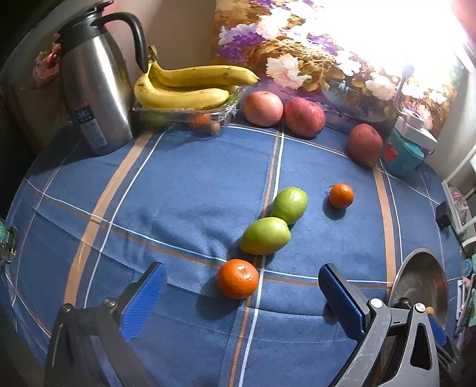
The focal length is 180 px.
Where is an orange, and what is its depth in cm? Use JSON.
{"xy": [237, 278], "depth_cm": 15.3}
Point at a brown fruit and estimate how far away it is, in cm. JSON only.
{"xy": [364, 143], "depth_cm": 24.8}
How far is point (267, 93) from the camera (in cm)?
27.3
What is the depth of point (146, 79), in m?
0.221
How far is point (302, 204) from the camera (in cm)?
19.7
